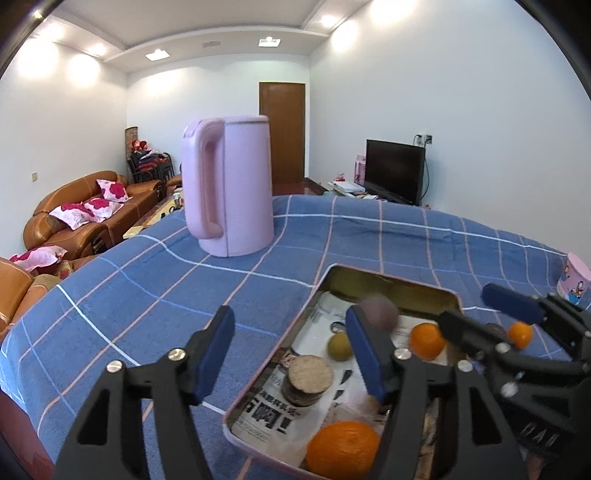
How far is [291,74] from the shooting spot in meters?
3.283

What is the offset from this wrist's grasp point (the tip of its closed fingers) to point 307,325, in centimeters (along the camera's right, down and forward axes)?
(1.7, 3.5, 7.8)

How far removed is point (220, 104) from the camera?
3286mm

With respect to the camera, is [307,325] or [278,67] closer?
[307,325]

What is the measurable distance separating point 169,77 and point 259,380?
15.600 feet

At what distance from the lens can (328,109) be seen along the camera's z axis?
290.8cm

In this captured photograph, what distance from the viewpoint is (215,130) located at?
0.797 ft

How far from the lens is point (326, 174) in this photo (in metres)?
3.410

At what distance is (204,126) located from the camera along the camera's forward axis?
22.0 centimetres

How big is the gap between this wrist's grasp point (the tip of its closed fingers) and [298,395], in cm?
6.3

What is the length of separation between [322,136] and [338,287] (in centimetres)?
366.0

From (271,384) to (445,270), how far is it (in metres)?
0.314

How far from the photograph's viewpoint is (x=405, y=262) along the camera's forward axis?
32.6 centimetres

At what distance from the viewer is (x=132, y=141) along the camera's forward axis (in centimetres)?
293.1

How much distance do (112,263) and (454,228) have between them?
0.581 meters

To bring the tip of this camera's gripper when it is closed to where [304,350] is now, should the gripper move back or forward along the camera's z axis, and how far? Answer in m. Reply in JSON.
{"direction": "forward", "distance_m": 0.058}

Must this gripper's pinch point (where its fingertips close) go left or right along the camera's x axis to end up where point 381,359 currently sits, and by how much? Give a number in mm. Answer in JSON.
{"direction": "right", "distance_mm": 35}

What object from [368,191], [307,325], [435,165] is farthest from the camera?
[368,191]

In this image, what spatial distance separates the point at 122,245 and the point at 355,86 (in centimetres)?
285.6

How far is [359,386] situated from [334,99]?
3.456 metres

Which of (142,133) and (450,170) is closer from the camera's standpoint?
(450,170)

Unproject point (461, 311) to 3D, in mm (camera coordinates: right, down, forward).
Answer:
(163, 55, 163)

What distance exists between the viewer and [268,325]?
0.219 m

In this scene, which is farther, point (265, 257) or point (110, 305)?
point (265, 257)

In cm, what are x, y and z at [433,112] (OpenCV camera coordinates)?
(106.0, -103.1, 116.7)

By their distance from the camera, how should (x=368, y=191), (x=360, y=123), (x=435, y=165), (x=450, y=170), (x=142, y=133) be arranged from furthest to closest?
1. (x=142, y=133)
2. (x=360, y=123)
3. (x=368, y=191)
4. (x=435, y=165)
5. (x=450, y=170)

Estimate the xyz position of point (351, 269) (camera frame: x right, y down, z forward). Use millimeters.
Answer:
(67, 18, 238)
